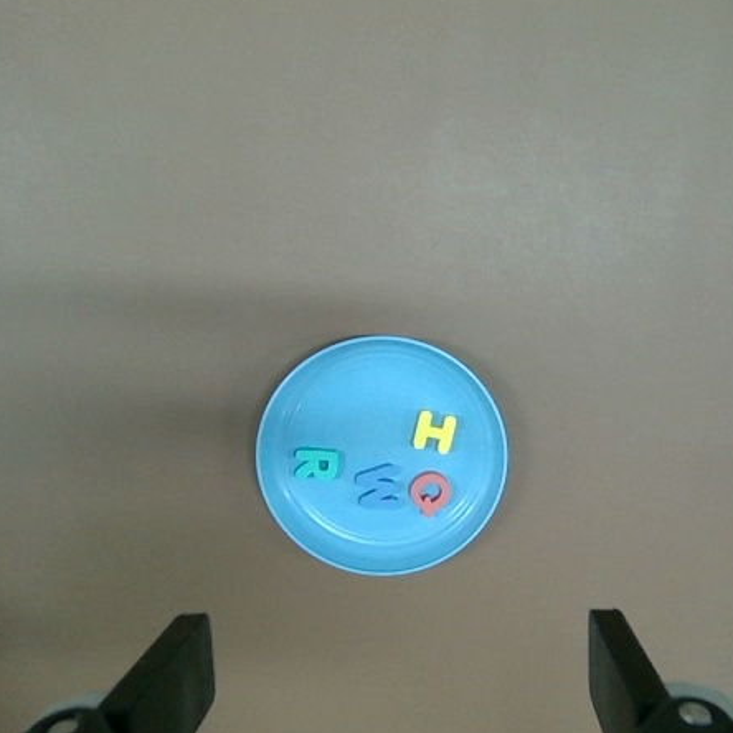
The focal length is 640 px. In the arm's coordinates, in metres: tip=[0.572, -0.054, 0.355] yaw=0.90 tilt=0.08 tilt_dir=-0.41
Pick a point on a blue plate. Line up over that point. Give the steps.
Blue plate: at (380, 438)
Where the gripper would land: (416, 375)
Offset right in the image ≈ -0.030 m
Offset up in the image ≈ -0.051 m
Image right, in the arm's axes = (cos(yaw), sin(yaw)) = (cos(0.90), sin(0.90)) = (0.622, 0.783)
Image up, in the arm's axes = (-sin(yaw), cos(yaw)) = (-0.783, 0.622)
Move = offset right · image right + offset up · image up = -0.030 · (0.622, 0.783) + (-0.051) · (-0.783, 0.622) = (0.021, -0.055) m
New position = tip + move = (0.572, -0.054) + (0.021, -0.055) = (0.593, -0.109) m
Length of the move = √(0.021² + (-0.055)²) = 0.059 m
Lined up to begin with (within 0.02 m)? 0.059 ≥ 0.02, so no
